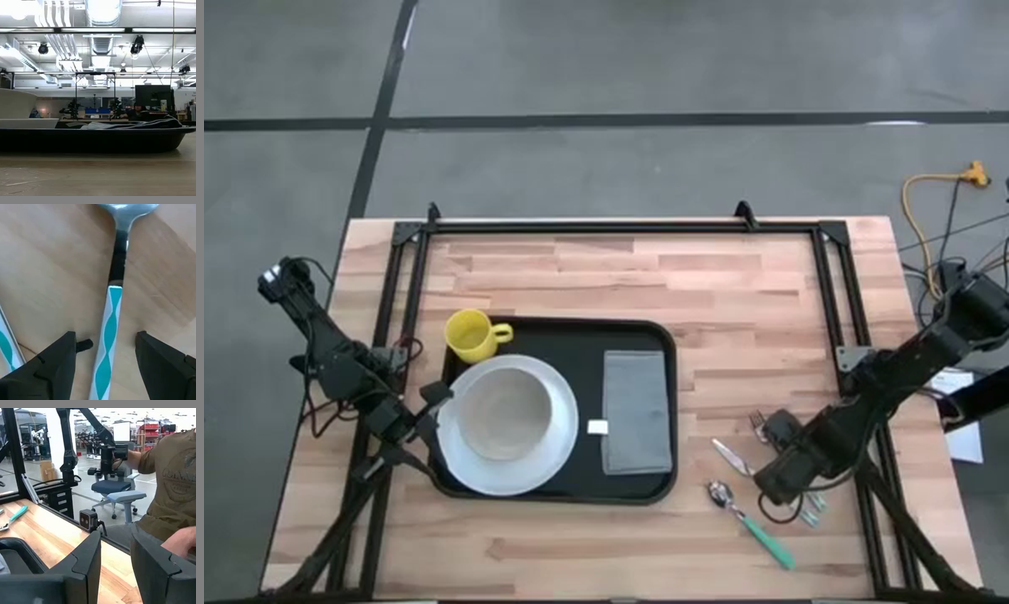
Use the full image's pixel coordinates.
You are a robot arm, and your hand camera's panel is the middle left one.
how far is the hand from the fork near (112, 298) at the finger tips
Report lengths in cm.
Answer:
3.0 centimetres
